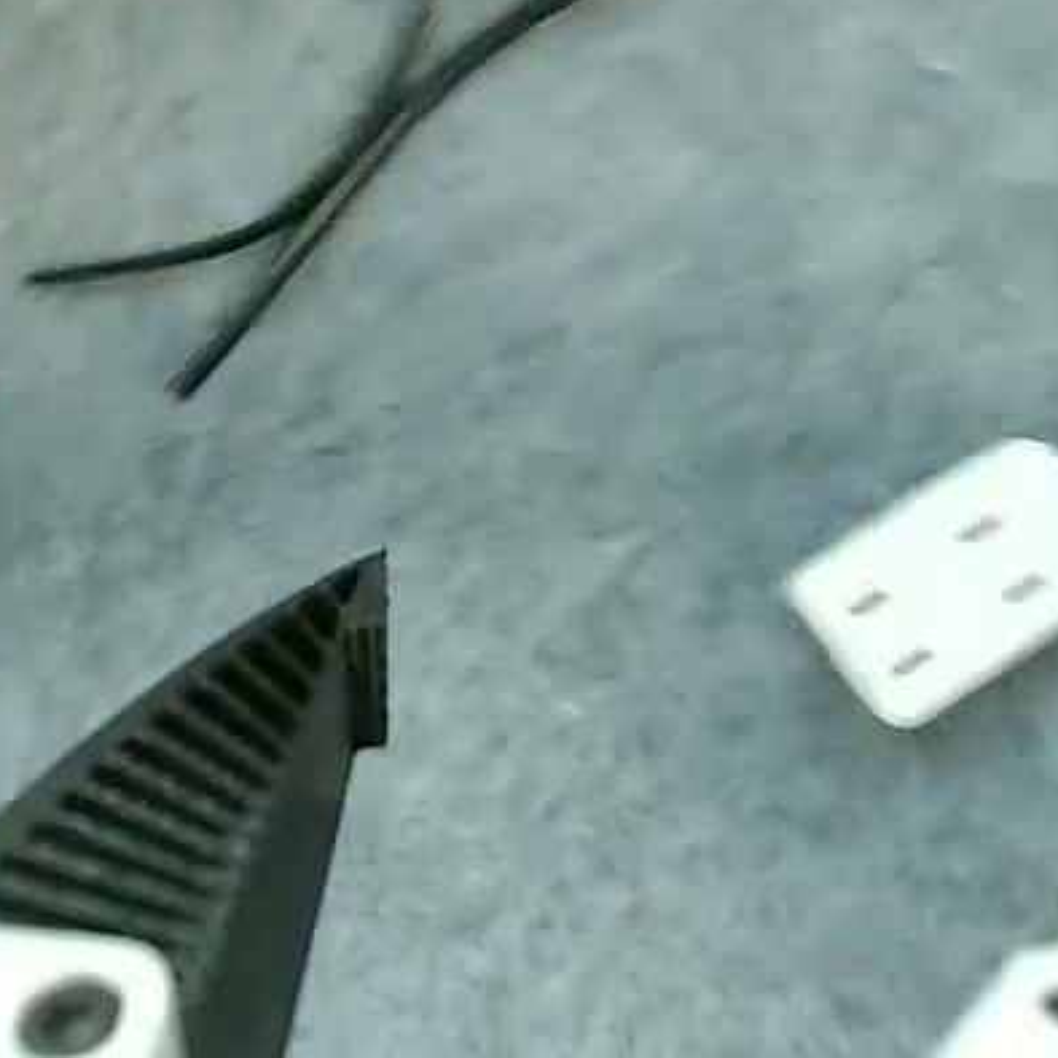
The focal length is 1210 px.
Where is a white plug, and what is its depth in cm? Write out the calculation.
Location: (1000, 549)
Edges: (921, 484), (1034, 651)
Apparent size = √((1034 - 921)² + (651 - 484)²) = 202 px
Real size ≈ 3.2 cm
Depth = focal length × real size / apparent size = 1210 × 3.2 / 202 = 19.2 cm
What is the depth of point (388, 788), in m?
0.235
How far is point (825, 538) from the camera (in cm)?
22.1
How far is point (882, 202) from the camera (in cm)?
22.1
